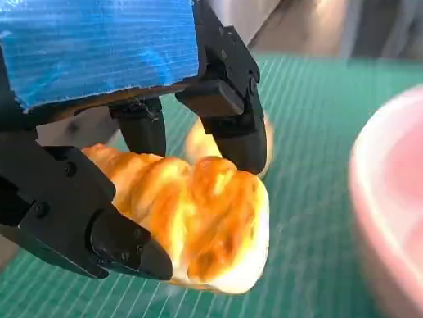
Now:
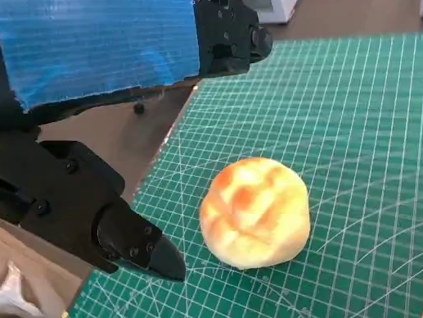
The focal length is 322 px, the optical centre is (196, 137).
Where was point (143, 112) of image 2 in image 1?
[76, 133]
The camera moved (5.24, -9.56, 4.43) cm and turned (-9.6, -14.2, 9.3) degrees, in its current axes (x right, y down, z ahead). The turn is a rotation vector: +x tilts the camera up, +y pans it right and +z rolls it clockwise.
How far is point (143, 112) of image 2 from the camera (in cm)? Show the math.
In image 1: (76, 133)
Lens distortion: small
With the camera's turn undone = (76, 133) rotated by (9.6, 14.2, -9.3) degrees = (156, 93)
Parallax in y = 93 − 112 = -19 px
Pixels from centre = 93 − 137 = -44 px
Depth = (focal length × move down − pixels from centre × move ahead) ÷ parallax = (322 × (-9.56) − (-44) × 4.43) ÷ (-19) = (-3078.32 − (-194.92)) ÷ (-19) = -2883.4 ÷ (-19) = 151.8 cm
